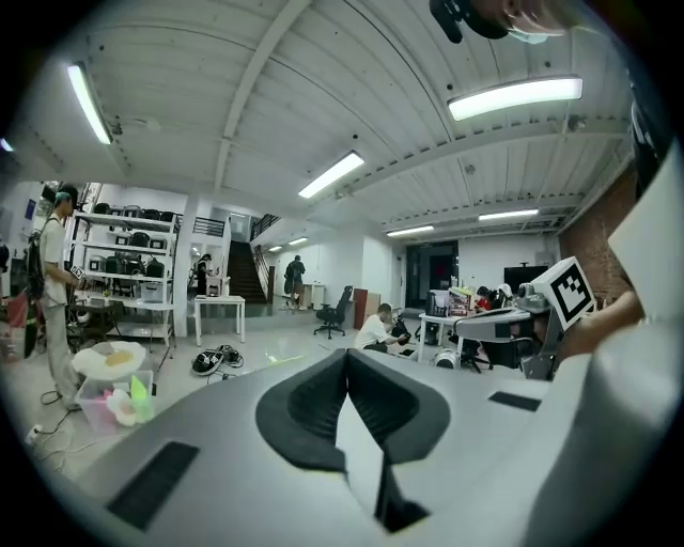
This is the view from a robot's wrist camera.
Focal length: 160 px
camera-to-pixel (429, 234) distance: 4.50 metres
camera depth of pixel (468, 259): 4.06 metres
pixel (224, 298) depth: 2.33 metres
3D dist pixel (468, 259) to pixel (442, 341): 2.81 metres
point-to-point distance pixel (269, 145)–pixel (384, 337): 2.88 metres
